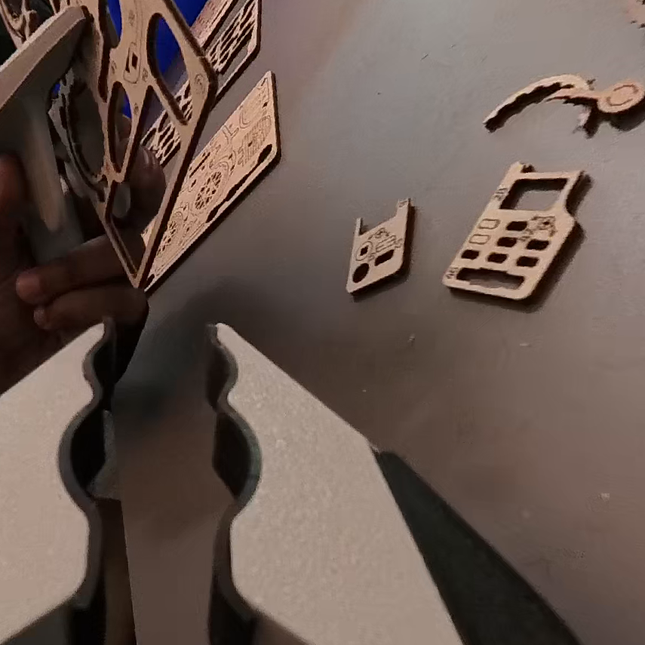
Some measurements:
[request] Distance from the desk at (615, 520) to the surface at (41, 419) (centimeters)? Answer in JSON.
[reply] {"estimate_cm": 10.5}
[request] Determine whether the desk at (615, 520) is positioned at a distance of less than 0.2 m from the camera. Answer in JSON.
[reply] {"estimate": true}
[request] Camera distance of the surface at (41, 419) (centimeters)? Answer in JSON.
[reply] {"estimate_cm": 8.9}
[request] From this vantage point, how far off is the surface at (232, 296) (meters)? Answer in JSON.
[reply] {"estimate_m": 0.279}
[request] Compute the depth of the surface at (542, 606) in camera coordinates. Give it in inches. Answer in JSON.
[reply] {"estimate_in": 3.0}
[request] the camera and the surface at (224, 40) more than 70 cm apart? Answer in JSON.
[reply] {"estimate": false}
